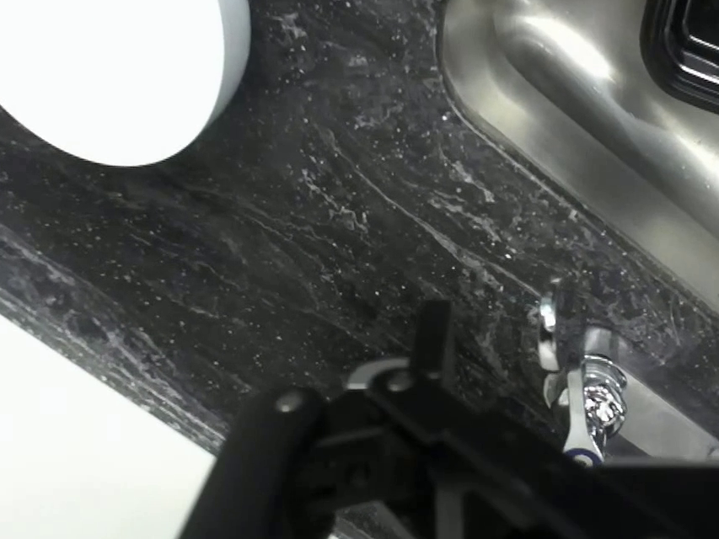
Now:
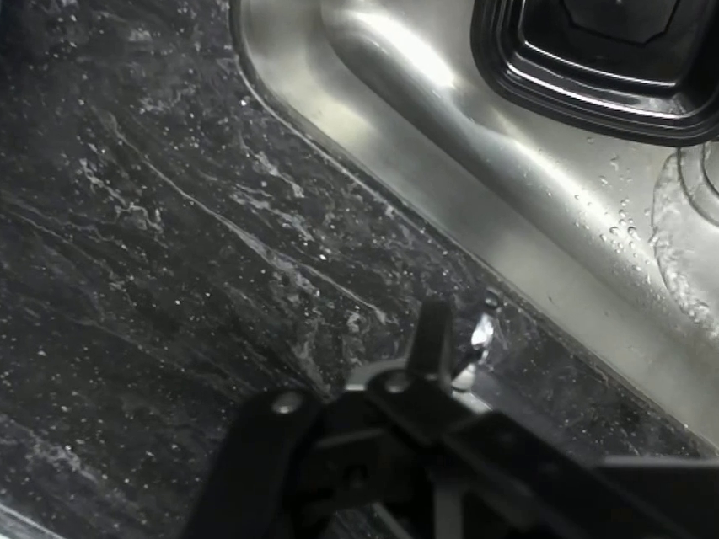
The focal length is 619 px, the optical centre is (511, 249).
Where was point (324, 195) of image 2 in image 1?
[512, 200]
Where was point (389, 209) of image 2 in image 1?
[572, 213]
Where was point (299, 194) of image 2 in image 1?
[490, 199]
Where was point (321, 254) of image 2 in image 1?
[507, 254]
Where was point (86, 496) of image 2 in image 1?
hidden
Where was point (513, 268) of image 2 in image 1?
[678, 264]
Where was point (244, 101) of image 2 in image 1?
[445, 116]
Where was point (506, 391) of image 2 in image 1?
[675, 384]
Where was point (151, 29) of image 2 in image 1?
[367, 55]
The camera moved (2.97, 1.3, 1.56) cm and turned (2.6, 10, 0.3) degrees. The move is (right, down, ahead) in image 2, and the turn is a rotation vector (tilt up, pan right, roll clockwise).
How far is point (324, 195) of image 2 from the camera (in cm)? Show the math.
Match in image 1: (512, 200)
Lens distortion: small
With the camera's turn undone = (512, 200) rotated by (-2.6, -10, -0.3) degrees = (403, 228)
Disparity in x = 403 - 324 = 79 px
Pixels from centre = 403 - 511 = -108 px
Depth = (focal length * move right - pixels from centre * move ahead) / disparity = (619 * 2.97 - (-108) * 1.56) / 79 = (1838.43 - (-168.48)) / 79 = 2006.91 / 79 = 25.4 cm
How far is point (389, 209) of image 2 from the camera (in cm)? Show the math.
Match in image 1: (572, 213)
Lens distortion: small
With the camera's turn undone = (572, 213) rotated by (-2.6, -10, -0.3) degrees = (464, 241)
Disparity in x = 464 - 389 = 75 px
Pixels from centre = 464 - 511 = -47 px
Depth = (focal length * move right - pixels from centre * move ahead) / disparity = (619 * 2.97 - (-47) * 1.56) / 75 = (1838.43 - (-73.32)) / 75 = 1911.75 / 75 = 25.5 cm
